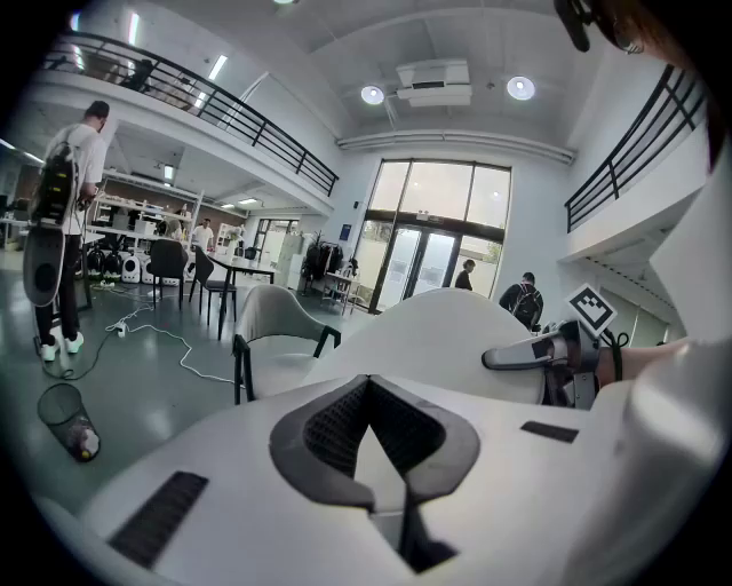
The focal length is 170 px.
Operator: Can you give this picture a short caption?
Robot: Gripper's view of a busy, high-ceilinged workspace
Operator: What distance is there between the spot at (326, 222) and the spot at (319, 163)? Use metres.
Robot: 1.70 metres
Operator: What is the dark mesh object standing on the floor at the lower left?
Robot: A wastebasket
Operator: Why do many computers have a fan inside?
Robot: A fan moves air over the hot parts to keep them from overheating.
Operator: If I'm looking through this camera, how far away is the spot at (319, 163)? Use metres.
Robot: 4.03 metres
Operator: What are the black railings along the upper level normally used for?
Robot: Keeping people from falling
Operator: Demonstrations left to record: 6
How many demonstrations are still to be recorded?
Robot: 6 demonstrations
Operator: Next: depth of the chair @ (280, 322) minus depth of the point @ (446, 338). Use metres.
Robot: 0.68 metres
